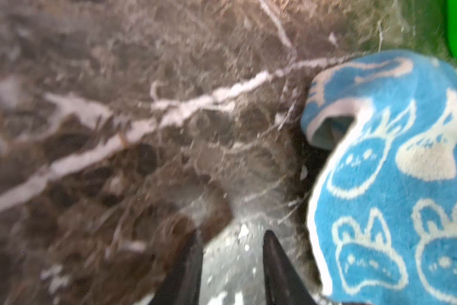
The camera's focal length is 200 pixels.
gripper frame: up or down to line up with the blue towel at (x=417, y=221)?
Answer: Down
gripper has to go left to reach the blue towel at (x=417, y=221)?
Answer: No
